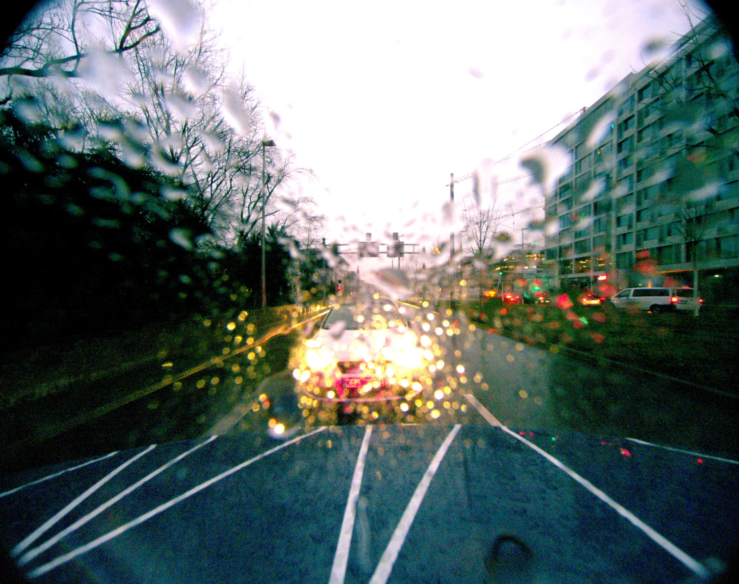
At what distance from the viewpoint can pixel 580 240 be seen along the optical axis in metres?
49.5

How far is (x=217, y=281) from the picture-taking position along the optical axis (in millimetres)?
14533

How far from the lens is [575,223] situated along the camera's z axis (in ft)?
166

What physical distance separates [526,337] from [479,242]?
7055 millimetres

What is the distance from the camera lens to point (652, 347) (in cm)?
664

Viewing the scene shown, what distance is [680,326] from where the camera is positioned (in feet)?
33.9

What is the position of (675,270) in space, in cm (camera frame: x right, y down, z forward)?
(3804, -305, 3243)

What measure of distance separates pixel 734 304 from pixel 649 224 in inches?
504

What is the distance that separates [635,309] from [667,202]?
27241mm

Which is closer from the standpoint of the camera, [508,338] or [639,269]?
[508,338]

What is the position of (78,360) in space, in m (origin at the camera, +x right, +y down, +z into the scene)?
(-4.59, 1.03, 4.07)

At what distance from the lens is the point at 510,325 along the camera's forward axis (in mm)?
10906

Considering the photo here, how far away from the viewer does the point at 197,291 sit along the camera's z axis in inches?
340

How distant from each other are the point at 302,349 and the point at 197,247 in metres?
6.22

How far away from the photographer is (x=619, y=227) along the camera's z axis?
39758 millimetres

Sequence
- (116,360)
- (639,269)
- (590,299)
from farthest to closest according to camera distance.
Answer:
(639,269) > (590,299) > (116,360)

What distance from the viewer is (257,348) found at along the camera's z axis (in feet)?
26.7

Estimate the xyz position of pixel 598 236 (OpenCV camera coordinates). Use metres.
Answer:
(40.14, -10.30, 45.85)

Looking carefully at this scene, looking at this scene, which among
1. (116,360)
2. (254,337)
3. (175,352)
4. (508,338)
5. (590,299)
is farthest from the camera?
(590,299)

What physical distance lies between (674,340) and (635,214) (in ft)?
143

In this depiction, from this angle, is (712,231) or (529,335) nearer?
(529,335)

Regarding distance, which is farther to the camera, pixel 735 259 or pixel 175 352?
pixel 735 259

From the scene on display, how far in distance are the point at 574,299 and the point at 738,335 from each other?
18624 millimetres
